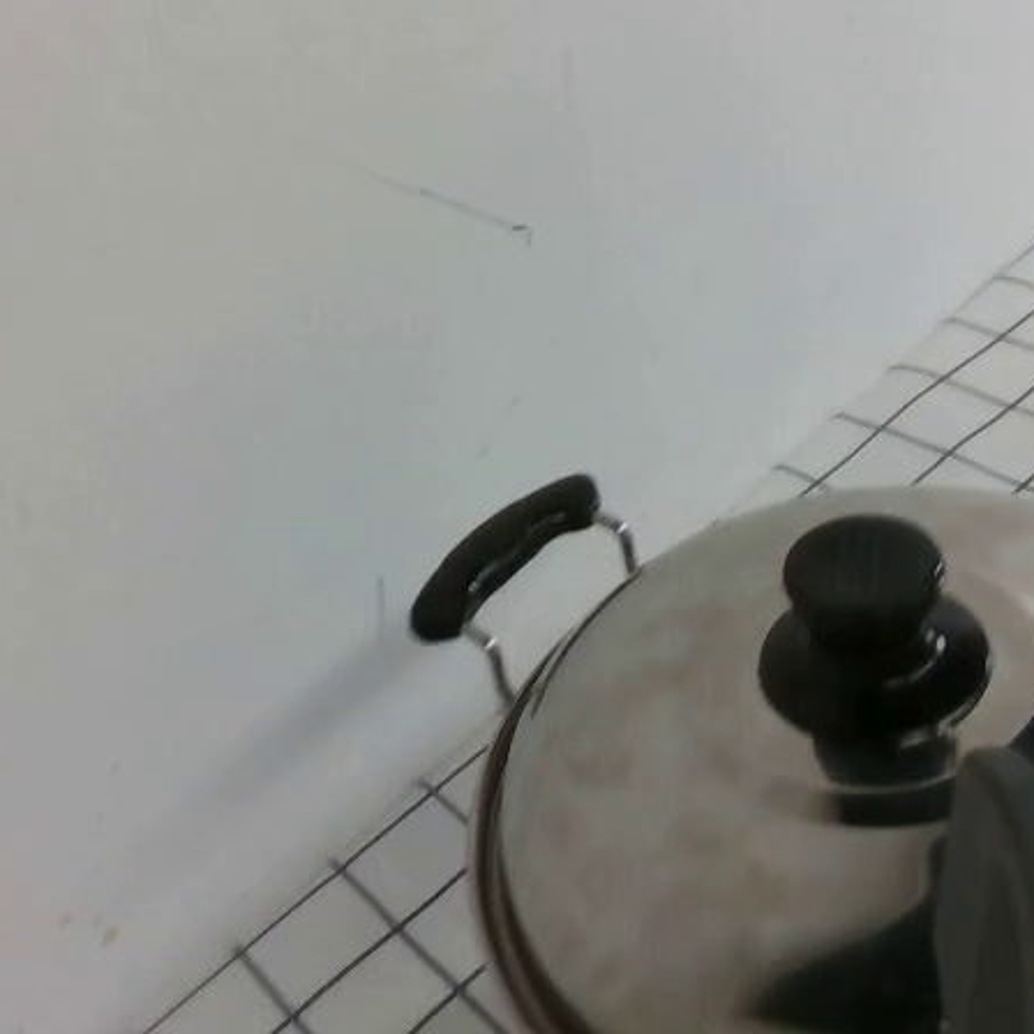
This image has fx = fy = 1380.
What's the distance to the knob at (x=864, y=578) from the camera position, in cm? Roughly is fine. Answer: The knob at (x=864, y=578) sits about 33cm away.
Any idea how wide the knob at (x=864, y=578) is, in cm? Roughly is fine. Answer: Probably around 4cm.
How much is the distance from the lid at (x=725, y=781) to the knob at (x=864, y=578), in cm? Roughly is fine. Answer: Roughly 6cm.
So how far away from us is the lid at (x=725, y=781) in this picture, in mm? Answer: 344mm or so.
